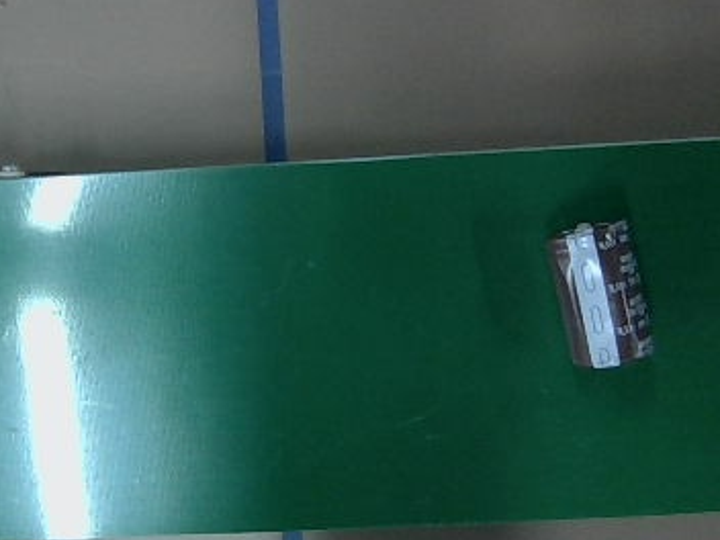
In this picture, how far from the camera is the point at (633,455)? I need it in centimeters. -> Maybe 39.8 centimeters.
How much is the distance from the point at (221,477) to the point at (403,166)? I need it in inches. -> Around 5.8 inches, point to point.
